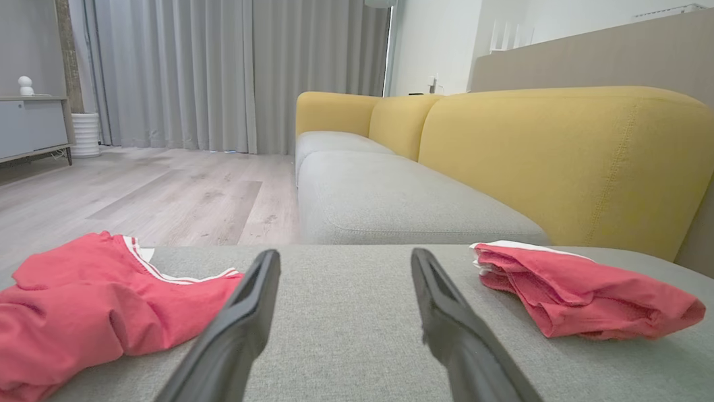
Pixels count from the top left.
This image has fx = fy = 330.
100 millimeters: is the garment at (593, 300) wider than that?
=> No
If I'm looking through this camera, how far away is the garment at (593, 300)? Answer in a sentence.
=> The distance from the camera to the garment at (593, 300) is 294 millimeters.
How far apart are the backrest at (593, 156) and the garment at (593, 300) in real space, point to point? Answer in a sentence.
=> The distance separating the backrest at (593, 156) and the garment at (593, 300) is roughly 600 millimeters.
